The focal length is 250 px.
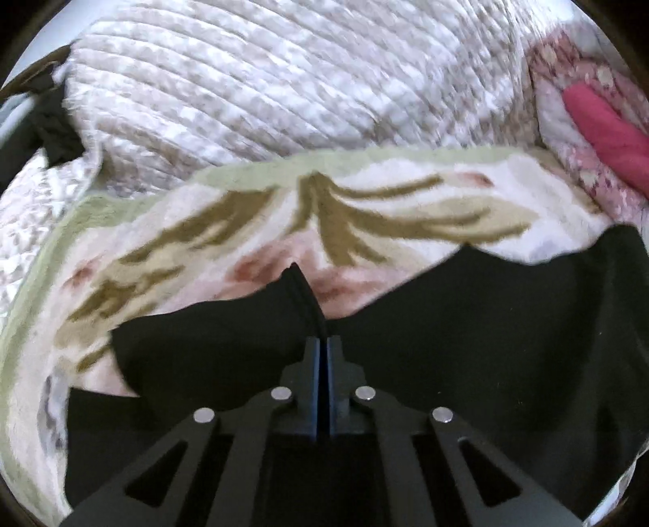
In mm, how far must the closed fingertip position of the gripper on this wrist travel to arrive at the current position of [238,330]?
47

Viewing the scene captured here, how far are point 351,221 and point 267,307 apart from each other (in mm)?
124

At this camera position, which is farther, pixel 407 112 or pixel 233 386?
pixel 407 112

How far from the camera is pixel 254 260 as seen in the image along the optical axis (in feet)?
0.662

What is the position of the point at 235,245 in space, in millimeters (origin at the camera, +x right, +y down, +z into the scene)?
(-80, -32, 224)

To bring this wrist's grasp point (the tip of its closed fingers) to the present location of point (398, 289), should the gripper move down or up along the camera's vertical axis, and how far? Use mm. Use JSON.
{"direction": "up", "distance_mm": 28}

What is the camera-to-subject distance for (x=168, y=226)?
21.2 centimetres

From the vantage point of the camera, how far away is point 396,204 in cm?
22.9

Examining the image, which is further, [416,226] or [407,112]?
[407,112]

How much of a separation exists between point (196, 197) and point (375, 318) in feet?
0.742

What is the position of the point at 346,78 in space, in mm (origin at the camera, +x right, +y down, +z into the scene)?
(36, -289, 272)

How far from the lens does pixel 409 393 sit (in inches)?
4.28

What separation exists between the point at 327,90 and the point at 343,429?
380 millimetres

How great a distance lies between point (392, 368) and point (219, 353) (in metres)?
0.092

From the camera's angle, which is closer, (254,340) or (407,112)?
(254,340)

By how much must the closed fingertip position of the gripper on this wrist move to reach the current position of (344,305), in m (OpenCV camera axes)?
(0.016, -0.018, 0.032)

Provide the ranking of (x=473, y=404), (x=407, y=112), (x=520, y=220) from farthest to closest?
(x=407, y=112) → (x=520, y=220) → (x=473, y=404)

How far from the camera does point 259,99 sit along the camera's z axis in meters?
0.276

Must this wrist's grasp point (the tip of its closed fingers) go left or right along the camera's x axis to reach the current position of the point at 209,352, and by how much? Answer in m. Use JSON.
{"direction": "left", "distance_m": 0.061}

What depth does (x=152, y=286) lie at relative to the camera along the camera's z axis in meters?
0.178

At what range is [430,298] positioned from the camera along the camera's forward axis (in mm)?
144

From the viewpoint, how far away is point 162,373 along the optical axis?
0.388 feet

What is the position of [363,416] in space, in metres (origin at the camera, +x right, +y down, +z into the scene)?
(0.013, 0.043, 0.068)

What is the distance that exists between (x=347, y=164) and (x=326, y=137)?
0.079 metres

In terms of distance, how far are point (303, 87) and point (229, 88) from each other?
106 mm

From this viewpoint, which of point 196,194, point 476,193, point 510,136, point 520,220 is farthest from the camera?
point 510,136

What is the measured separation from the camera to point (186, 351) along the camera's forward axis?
0.124 meters
